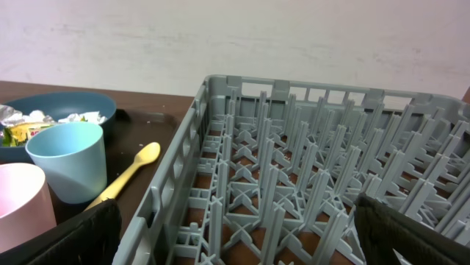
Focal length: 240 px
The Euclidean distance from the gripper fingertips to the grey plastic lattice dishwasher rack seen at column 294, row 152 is 28.5 cm.
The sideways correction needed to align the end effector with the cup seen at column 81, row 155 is 16.8 cm left.
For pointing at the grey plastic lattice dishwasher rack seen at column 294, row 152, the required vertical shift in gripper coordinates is down.
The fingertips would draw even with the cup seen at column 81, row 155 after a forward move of 15.3 cm.
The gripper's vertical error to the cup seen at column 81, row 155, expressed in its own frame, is 6.2 cm down.
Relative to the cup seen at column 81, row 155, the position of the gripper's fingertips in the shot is lower.
